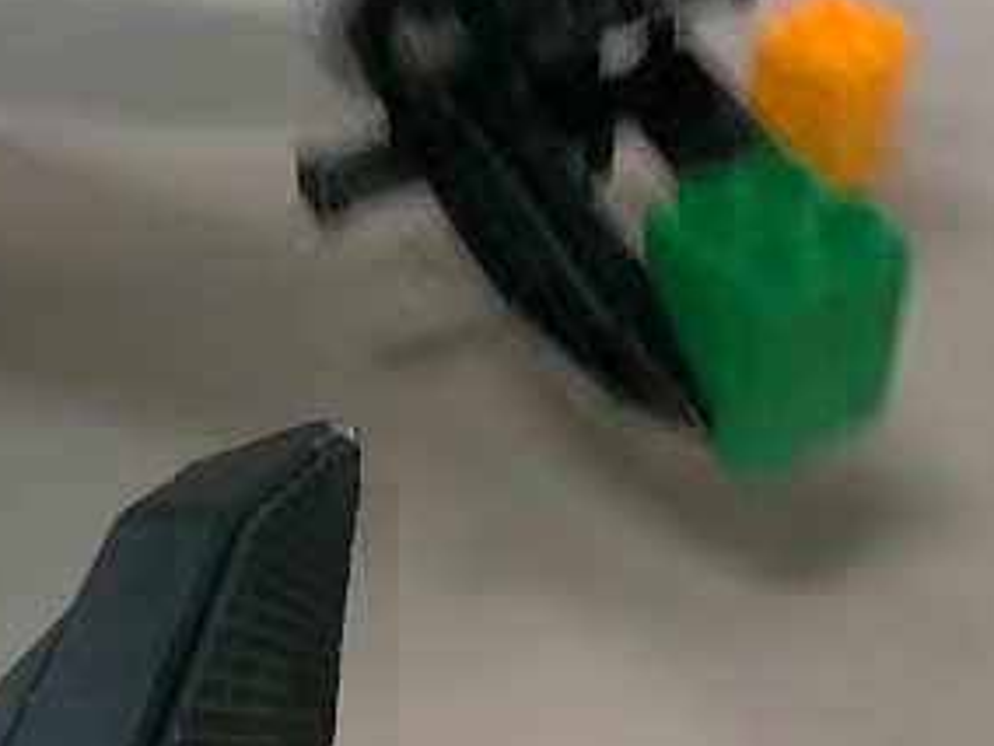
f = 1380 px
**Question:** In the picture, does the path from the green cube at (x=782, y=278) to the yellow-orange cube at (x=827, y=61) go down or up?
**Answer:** up

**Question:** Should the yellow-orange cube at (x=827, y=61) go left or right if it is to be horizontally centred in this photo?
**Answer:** left

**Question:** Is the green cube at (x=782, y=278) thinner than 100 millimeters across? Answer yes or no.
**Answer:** Yes

